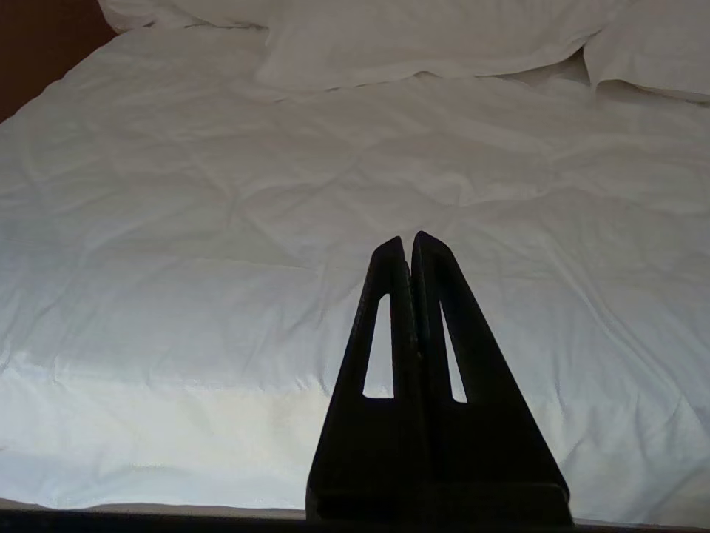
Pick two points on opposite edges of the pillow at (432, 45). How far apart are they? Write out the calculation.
Physical size ~ 59.3 cm
Opposite edges: (268, 45), (582, 45)
Size in the image = 582 - 268 = 314 px
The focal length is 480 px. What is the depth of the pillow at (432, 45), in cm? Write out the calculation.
Distance = focal length * physical size / size in the image = 480 * 59.3 / 314 = 90.6 cm
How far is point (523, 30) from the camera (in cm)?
88.4
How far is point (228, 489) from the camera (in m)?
0.554
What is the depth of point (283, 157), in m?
0.739
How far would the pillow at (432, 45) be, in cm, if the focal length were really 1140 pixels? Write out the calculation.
Distance = focal length * physical size / size in the image = 1140 * 59.3 / 314 = 215.3 cm
